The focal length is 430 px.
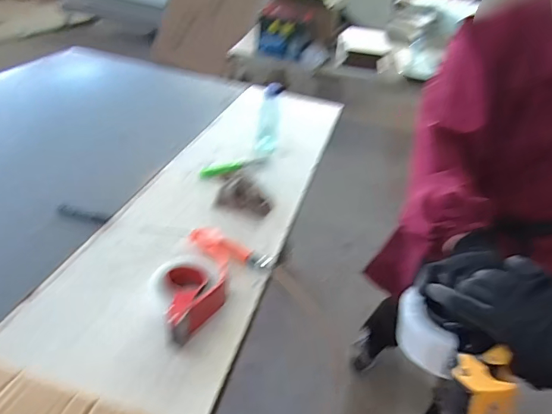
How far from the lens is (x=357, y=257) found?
7.283 feet

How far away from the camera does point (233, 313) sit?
0.793 meters

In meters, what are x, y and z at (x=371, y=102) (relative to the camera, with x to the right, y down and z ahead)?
(0.543, -0.597, 2.428)

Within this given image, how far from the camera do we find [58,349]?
2.358ft

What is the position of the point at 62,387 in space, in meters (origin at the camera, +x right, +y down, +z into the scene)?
(-0.292, 0.247, 0.584)

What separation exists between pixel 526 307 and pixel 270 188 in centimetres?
83.6

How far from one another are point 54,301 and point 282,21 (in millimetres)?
2356

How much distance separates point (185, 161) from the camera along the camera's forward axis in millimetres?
1273

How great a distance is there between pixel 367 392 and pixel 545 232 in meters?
0.836

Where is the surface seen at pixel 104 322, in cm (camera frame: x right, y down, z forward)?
(-31.7, 21.4, 78.9)

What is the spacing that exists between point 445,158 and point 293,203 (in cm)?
50.7

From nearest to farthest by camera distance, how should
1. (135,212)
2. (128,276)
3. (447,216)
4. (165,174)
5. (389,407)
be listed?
(447,216) < (128,276) < (135,212) < (165,174) < (389,407)

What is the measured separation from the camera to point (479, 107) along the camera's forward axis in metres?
0.674

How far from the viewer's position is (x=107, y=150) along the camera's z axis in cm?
125.4

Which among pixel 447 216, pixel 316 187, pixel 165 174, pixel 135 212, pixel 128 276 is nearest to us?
pixel 447 216

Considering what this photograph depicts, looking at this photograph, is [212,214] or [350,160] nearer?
[212,214]

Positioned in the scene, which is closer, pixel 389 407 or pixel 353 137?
pixel 389 407

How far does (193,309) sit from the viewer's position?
28.77 inches

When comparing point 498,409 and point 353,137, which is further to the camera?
point 353,137

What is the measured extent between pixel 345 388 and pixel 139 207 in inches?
36.73

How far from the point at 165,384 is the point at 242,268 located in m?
0.275

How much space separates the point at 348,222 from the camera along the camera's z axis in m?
2.208

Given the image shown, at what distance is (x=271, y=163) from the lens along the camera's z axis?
1.297 metres
